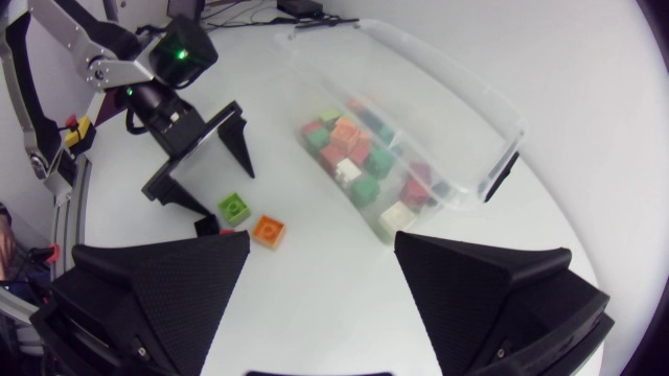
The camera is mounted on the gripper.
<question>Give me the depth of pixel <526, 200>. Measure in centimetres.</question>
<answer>34.4cm from the camera.</answer>
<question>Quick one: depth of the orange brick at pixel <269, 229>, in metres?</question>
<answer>About 0.279m from the camera.</answer>
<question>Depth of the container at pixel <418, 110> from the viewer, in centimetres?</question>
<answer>Somewhere near 32.3cm.</answer>
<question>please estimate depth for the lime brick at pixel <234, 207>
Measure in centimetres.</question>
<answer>It's 29.3cm away.</answer>
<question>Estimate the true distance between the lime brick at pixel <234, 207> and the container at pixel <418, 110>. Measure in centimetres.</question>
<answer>Somewhere around 29.2cm.</answer>
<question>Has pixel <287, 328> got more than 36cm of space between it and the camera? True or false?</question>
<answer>False.</answer>
